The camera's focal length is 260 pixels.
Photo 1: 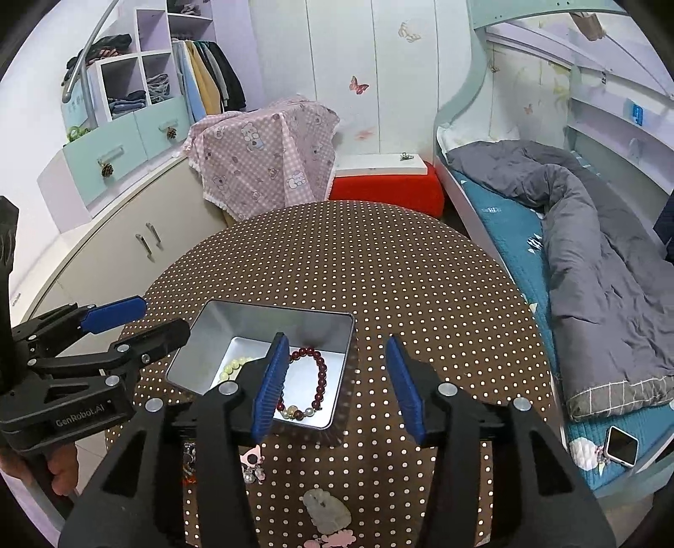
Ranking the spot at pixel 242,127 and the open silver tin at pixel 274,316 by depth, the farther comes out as the spot at pixel 242,127.
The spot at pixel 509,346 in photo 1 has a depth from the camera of 22.0 centimetres.
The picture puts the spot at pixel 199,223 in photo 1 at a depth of 107.0 centimetres.
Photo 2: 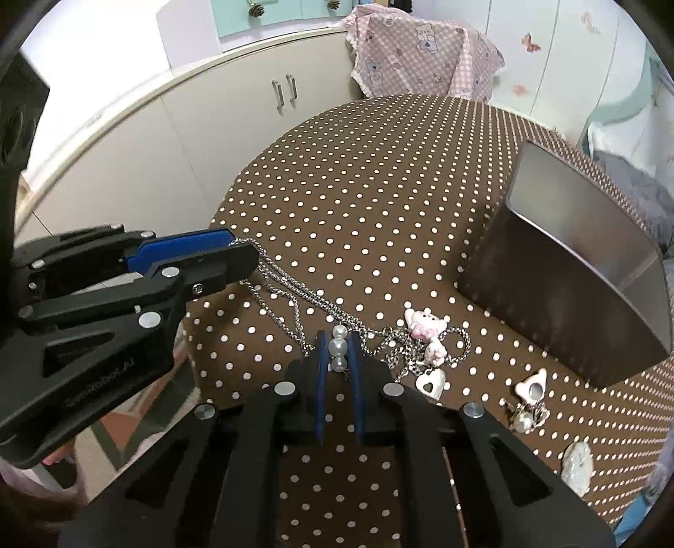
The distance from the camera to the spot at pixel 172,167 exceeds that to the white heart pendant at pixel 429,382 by 38.5 centimetres.
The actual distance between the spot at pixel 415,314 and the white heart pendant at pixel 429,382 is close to 3.6 centimetres.
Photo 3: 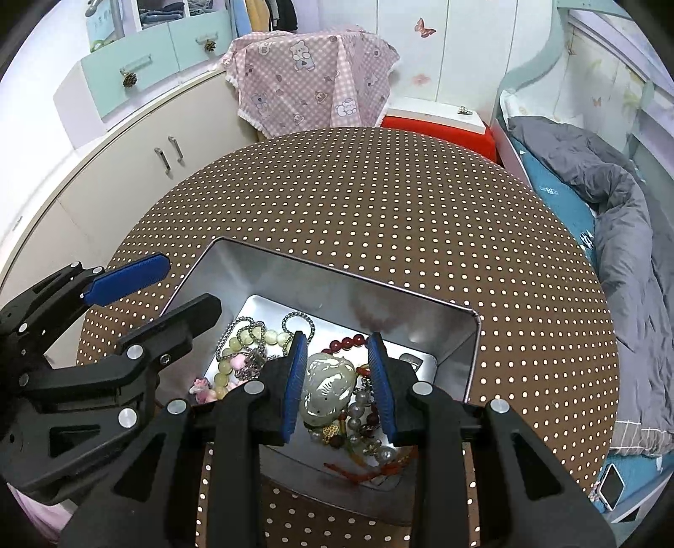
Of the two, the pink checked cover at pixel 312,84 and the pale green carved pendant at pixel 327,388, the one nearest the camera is the pale green carved pendant.
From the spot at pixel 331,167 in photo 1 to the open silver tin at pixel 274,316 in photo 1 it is 133.5 centimetres.
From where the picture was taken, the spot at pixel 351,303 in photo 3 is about 13.6 centimetres away.
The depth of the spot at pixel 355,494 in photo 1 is 14.7 centimetres.
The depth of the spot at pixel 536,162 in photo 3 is 79.3 centimetres.
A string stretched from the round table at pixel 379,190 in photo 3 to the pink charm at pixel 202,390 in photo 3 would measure 23.3 centimetres.
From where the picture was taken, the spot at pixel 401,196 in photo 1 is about 143.0 centimetres away.
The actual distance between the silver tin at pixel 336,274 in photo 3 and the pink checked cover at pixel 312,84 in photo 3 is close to 96.1 centimetres.
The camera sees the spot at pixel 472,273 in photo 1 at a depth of 30.2 centimetres.
